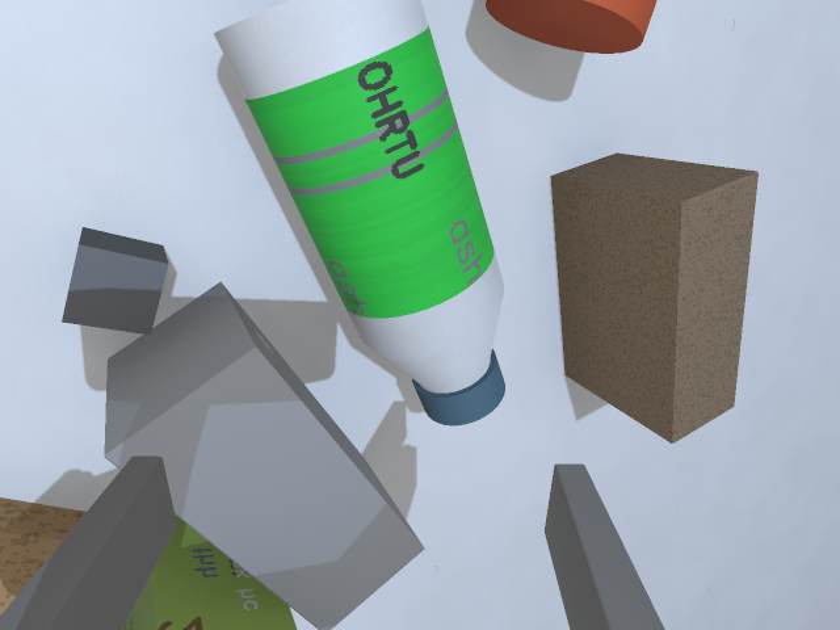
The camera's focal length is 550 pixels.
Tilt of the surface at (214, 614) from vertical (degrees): 0
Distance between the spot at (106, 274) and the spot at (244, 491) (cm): 6.3
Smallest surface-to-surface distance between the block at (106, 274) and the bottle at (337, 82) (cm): 3.6
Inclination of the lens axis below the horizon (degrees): 55
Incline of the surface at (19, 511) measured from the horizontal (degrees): 90
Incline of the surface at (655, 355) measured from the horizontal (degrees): 90
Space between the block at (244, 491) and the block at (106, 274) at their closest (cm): 0.5
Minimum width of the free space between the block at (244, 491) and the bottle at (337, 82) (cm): 2.3
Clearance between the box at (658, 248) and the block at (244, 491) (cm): 9.9
